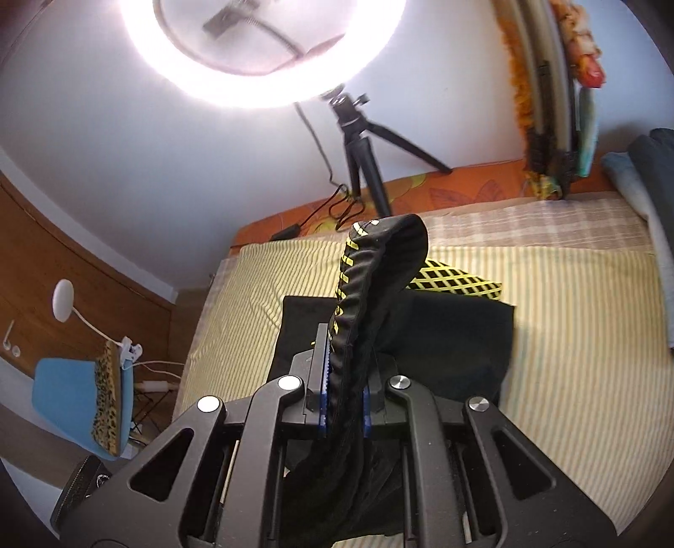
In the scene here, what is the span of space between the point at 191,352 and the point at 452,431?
541 millimetres

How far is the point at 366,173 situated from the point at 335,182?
16.1cm

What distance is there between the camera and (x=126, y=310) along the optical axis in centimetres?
120.2

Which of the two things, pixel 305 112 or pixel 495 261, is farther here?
pixel 305 112

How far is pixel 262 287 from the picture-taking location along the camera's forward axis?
423 millimetres

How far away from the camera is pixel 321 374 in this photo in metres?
0.082

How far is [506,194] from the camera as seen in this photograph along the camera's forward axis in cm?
26.6

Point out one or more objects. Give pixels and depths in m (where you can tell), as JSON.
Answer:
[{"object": "blue chair", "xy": [67, 392]}, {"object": "bright ring light", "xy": [261, 55]}, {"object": "wooden wardrobe", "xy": [63, 261]}, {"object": "orange cover", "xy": [463, 185], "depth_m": 0.310}, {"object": "big bed", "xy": [547, 295], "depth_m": 0.187}, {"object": "small black tripod", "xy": [362, 147], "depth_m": 0.245}]

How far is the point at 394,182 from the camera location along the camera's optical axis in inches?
15.12

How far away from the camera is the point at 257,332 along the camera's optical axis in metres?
0.376

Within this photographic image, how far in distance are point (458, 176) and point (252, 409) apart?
1.190 feet

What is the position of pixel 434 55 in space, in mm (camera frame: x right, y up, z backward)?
(102, 222, -193)

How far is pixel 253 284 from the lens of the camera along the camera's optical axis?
443mm

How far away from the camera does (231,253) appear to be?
576 mm

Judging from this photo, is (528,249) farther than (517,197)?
No

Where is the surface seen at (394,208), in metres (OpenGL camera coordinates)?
(0.080, 0.081, -0.360)

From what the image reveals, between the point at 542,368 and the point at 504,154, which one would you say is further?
the point at 504,154

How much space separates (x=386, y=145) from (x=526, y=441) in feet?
1.159
